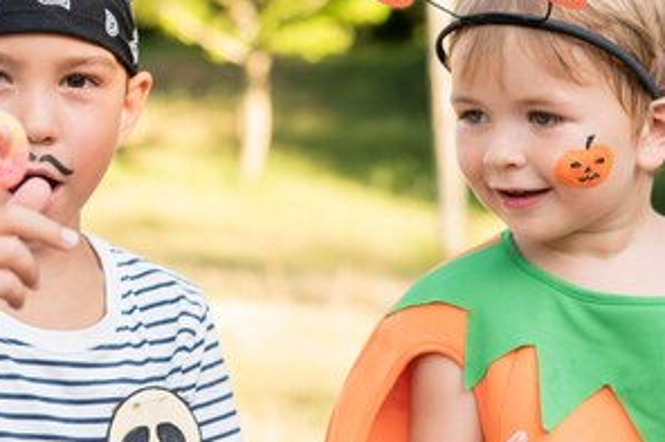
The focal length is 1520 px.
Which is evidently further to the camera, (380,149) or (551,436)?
(380,149)

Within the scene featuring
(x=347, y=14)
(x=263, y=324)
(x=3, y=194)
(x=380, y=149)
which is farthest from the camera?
(x=380, y=149)

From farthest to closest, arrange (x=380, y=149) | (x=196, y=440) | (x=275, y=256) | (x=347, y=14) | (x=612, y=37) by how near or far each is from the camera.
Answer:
(x=380, y=149)
(x=347, y=14)
(x=275, y=256)
(x=612, y=37)
(x=196, y=440)

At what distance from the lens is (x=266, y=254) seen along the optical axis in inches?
460

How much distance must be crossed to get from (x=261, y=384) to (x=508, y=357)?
5333 mm

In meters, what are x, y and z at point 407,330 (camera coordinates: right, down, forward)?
(0.12, 0.17, 2.41)

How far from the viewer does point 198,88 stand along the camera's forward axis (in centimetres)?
2210

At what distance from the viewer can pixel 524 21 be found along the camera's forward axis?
90.1 inches

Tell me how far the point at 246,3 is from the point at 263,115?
1.44 meters

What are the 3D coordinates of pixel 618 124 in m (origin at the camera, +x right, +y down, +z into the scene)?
(0.43, -0.15, 2.33)

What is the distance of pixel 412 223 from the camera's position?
13.7m

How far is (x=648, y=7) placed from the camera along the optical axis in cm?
238

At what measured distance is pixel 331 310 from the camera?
31.1 feet

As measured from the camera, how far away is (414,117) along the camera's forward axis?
20.0 meters

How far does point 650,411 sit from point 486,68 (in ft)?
1.88

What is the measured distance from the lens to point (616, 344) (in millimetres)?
2364

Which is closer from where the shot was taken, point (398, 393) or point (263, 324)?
point (398, 393)

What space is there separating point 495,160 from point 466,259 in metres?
0.29

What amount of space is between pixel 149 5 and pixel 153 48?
11.9 metres

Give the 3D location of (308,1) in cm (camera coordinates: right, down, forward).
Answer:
(-23, -217, 1497)

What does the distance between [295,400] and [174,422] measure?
540 cm

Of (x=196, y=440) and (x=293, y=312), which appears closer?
(x=196, y=440)

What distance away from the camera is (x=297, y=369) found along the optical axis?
7936 millimetres
